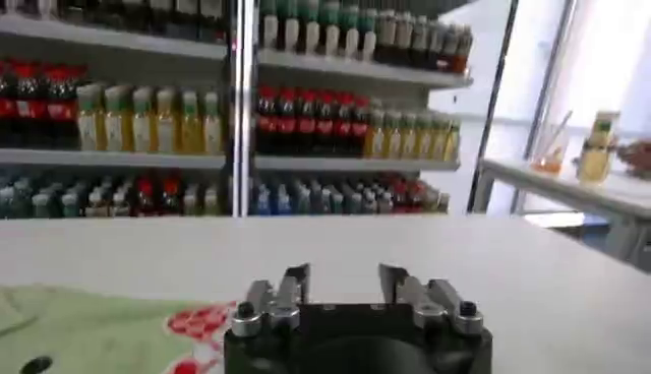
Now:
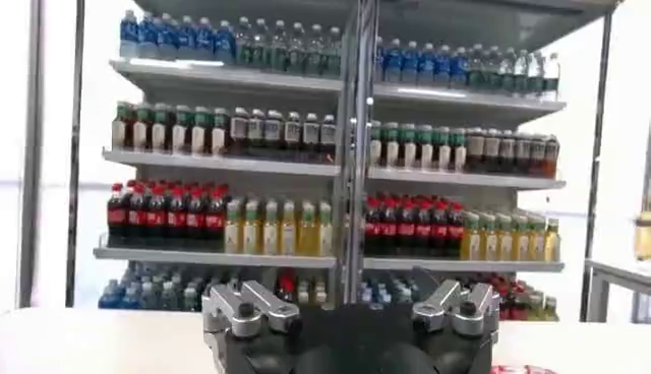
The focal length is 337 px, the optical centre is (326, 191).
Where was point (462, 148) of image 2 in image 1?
[372, 34]
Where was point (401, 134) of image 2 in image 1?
[302, 10]
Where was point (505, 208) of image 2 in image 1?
[411, 107]
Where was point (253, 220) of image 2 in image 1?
[117, 111]
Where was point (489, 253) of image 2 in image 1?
[392, 152]
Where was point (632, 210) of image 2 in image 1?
[528, 113]
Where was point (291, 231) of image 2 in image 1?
[169, 125]
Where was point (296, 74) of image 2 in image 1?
out of view
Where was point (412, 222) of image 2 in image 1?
[313, 117]
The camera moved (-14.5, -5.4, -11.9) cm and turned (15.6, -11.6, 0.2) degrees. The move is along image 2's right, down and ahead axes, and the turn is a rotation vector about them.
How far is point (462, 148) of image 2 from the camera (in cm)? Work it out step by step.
Same point in image 1: (372, 34)
Lens distortion: small
With the camera's turn undone = (372, 34) rotated by (-15.6, 11.6, -0.2) degrees = (437, 131)
Disparity in x = 437 − 462 = -25 px
Pixels from centre = 437 − 326 = 111 px
Depth = (focal length × move right − pixels from centre × move ahead) / disparity = (337 × (-14.5) − 111 × (-11.9)) / (-25) = (-4886.5 − (-1320.9)) / (-25) = -3565.6 / (-25) = 142.6 cm
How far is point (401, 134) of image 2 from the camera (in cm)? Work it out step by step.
Same point in image 1: (302, 10)
Lens distortion: small
With the camera's turn undone = (302, 10) rotated by (-15.6, 11.6, -0.2) degrees = (370, 115)
Disparity in x = 370 − 401 = -31 px
Pixels from centre = 370 − 326 = 44 px
Depth = (focal length × move right − pixels from centre × move ahead) / disparity = (337 × (-14.5) − 44 × (-11.9)) / (-31) = (-4886.5 − (-523.6)) / (-31) = -4362.9 / (-31) = 140.7 cm
